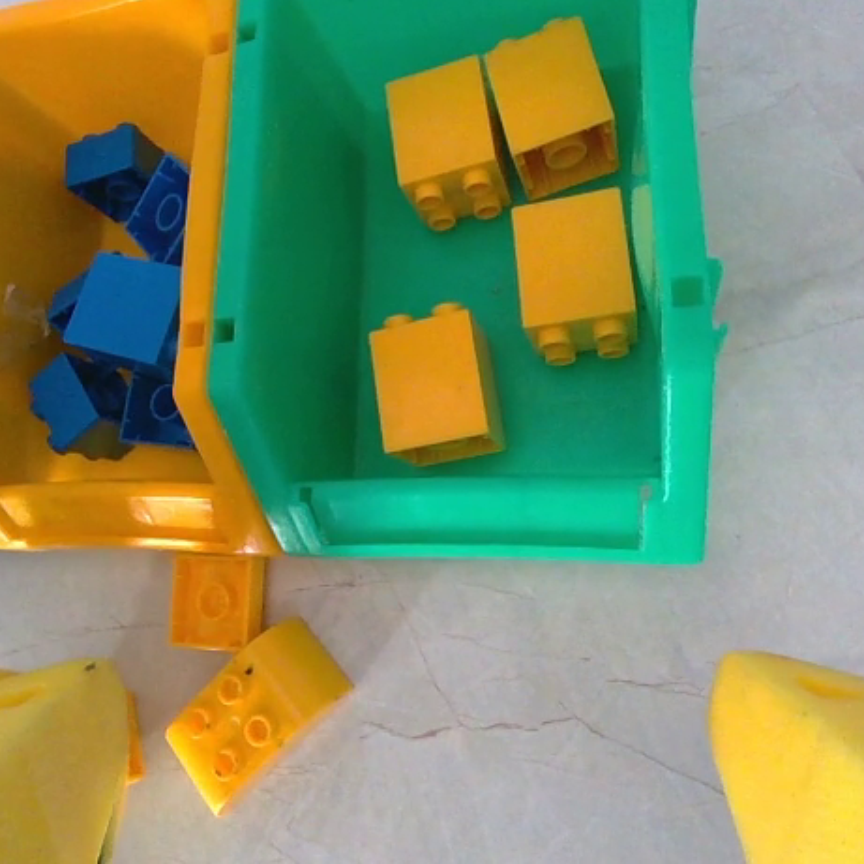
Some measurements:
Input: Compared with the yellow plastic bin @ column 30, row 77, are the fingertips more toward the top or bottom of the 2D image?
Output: bottom
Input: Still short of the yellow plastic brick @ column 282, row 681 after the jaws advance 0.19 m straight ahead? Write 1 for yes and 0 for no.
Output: 0
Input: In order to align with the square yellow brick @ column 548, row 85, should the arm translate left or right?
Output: right
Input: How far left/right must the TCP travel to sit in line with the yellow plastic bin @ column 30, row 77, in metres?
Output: 0.14 m to the left
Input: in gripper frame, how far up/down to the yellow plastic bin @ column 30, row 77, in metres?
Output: 0.07 m up
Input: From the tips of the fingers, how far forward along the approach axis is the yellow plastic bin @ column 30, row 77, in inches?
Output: 9 in
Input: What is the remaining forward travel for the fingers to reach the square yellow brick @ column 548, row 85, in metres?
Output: 0.18 m
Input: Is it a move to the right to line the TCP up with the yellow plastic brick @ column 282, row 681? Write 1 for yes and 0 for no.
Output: 0
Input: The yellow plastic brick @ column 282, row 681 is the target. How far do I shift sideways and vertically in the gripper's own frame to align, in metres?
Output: 0.04 m to the left, then 0.11 m down
